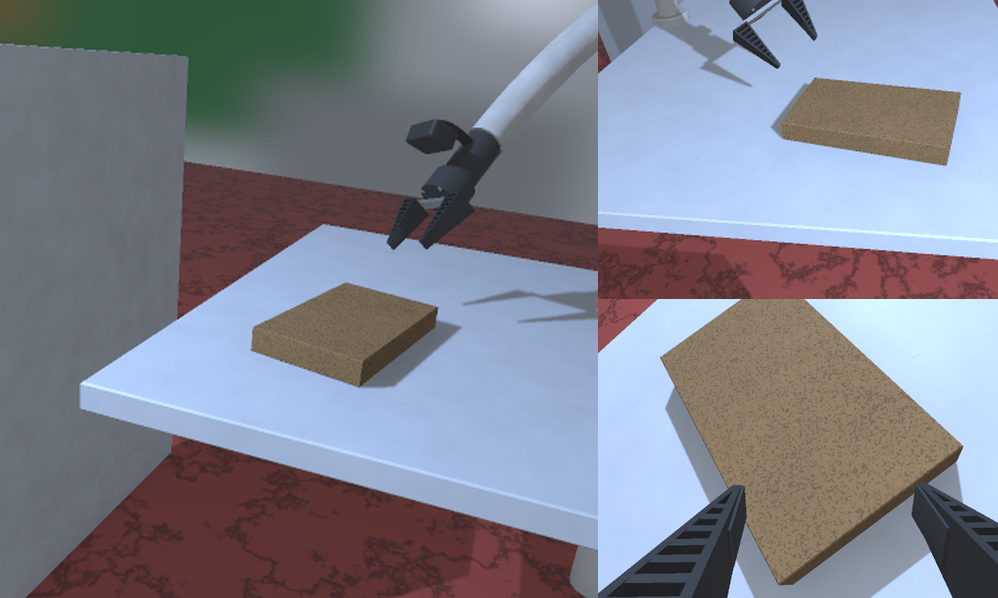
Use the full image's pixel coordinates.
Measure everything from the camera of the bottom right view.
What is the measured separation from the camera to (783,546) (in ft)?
0.620

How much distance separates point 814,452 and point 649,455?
0.527ft

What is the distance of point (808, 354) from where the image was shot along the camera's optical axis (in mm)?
235

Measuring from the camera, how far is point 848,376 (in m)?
0.217

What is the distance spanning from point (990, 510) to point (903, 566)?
61 millimetres

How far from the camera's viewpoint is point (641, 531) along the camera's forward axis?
25.6 centimetres

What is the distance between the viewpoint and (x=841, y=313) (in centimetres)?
27.7

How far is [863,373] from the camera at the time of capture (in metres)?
0.215

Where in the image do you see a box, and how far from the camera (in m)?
(803,426), 0.214 m

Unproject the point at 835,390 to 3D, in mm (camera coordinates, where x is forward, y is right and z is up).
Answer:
(217, 26, 41)

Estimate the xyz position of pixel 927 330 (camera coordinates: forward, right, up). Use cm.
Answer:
(24.5, 10.4, 9.5)

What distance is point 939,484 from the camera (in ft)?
0.666

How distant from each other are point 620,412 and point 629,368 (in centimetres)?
5.4

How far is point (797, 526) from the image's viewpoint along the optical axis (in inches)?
7.52
